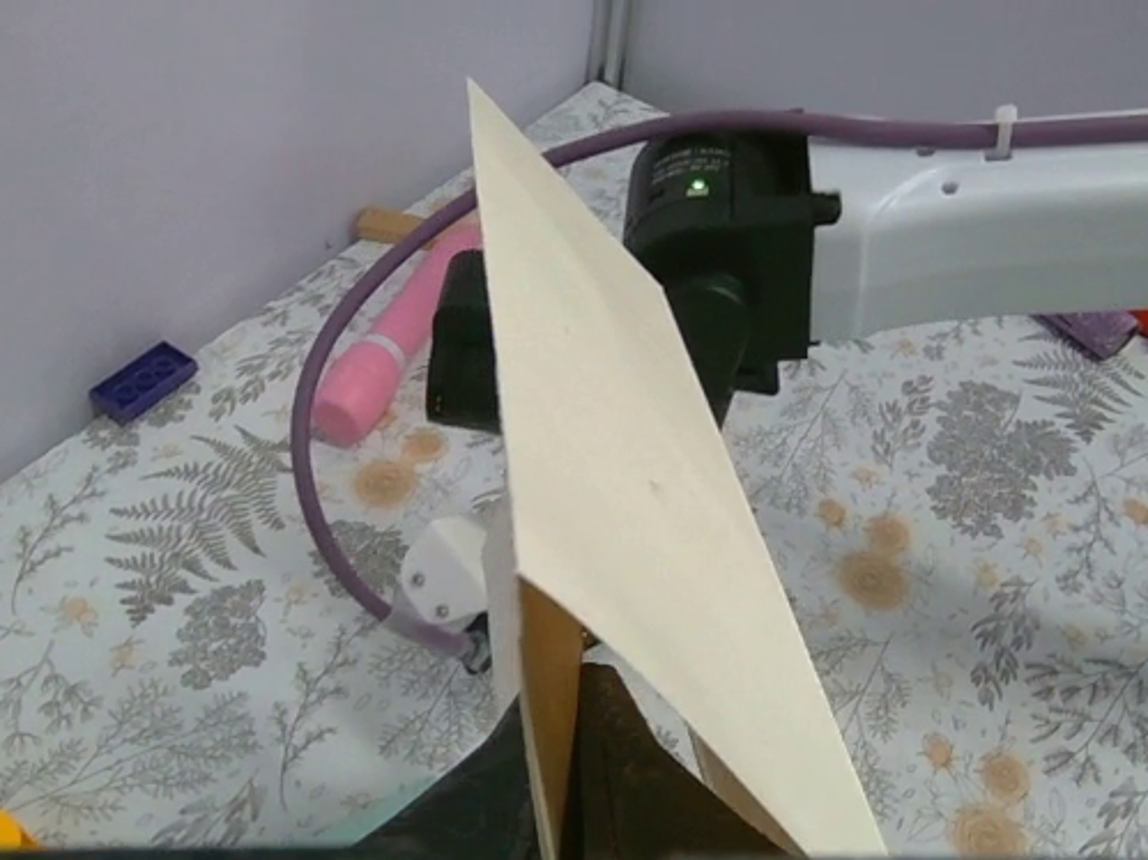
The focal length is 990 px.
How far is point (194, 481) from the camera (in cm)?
62.0
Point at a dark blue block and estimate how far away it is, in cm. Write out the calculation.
Pixel: (157, 373)
Endpoints: (102, 411), (186, 354)
Apparent size = √((186 − 102)² + (411 − 354)²) = 102 px
True size ≈ 6.8 cm
Distance = focal length × true size ÷ apparent size = 990 × 6.8 ÷ 102 = 66.0 cm
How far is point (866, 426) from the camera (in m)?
0.705
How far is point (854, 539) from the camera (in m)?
0.643
